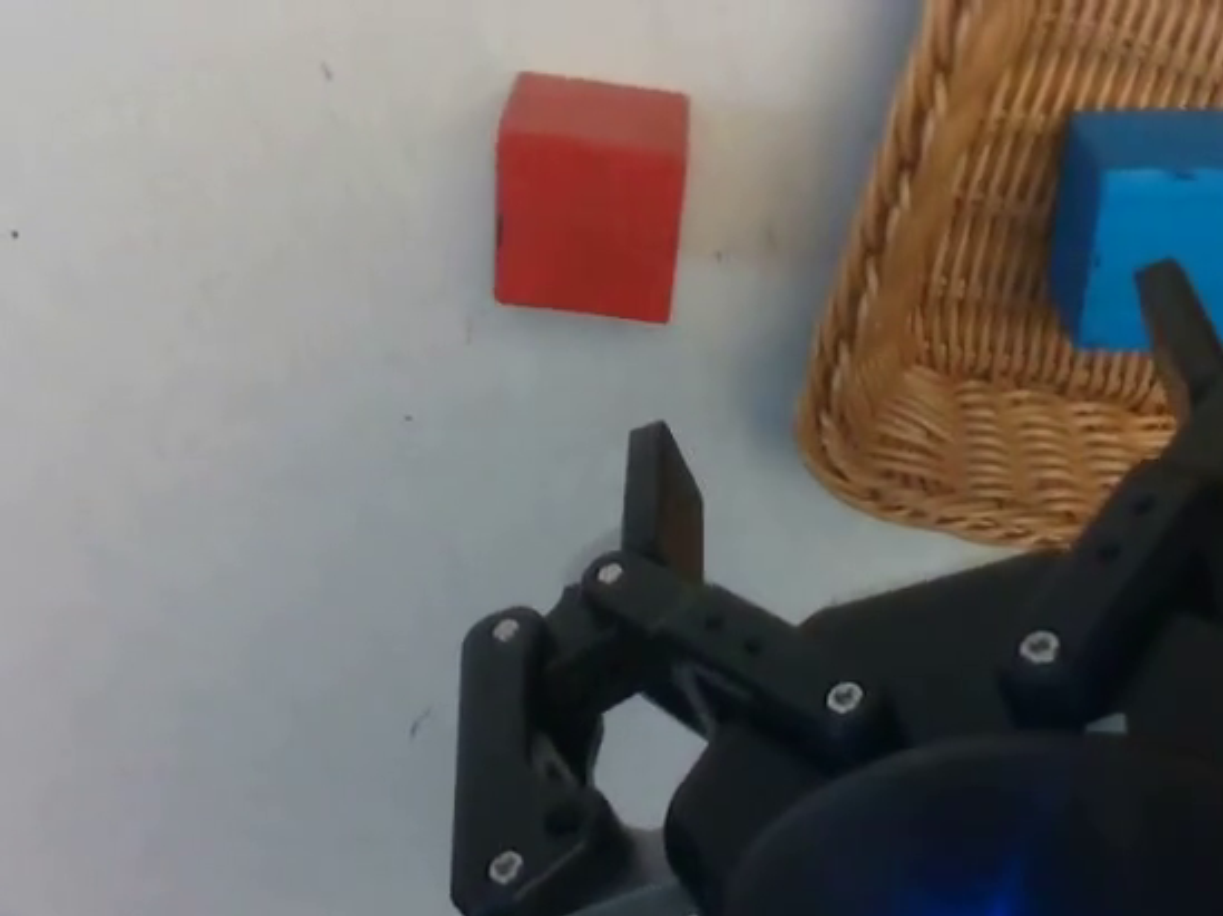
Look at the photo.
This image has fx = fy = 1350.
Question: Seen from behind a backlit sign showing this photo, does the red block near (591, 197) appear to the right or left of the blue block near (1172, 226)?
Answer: Right.

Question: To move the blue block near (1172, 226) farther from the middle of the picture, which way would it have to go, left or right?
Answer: Right.

